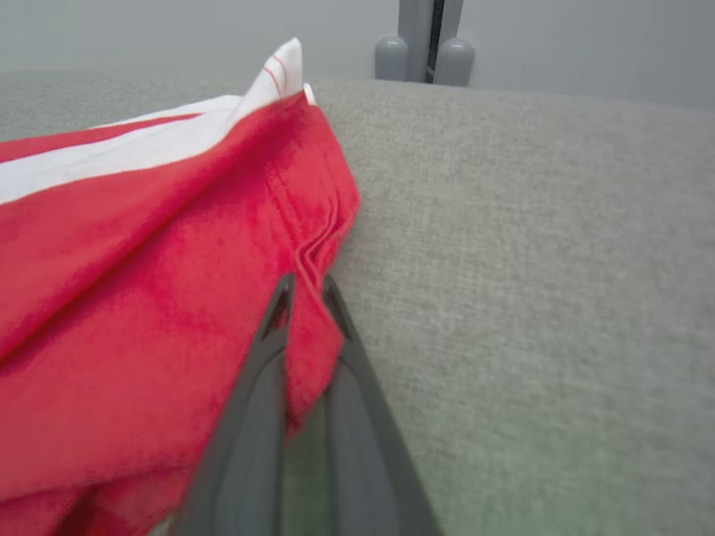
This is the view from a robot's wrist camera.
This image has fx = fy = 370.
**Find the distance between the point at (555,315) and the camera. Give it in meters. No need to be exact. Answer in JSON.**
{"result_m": 0.13}

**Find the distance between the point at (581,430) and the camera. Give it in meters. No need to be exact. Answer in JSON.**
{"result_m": 0.11}

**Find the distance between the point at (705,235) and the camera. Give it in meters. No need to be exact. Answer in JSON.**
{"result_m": 0.15}

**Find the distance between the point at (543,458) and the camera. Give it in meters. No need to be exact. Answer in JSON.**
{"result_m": 0.10}

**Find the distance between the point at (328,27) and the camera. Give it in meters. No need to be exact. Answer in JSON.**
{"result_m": 0.41}

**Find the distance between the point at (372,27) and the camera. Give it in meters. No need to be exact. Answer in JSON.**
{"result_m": 0.40}

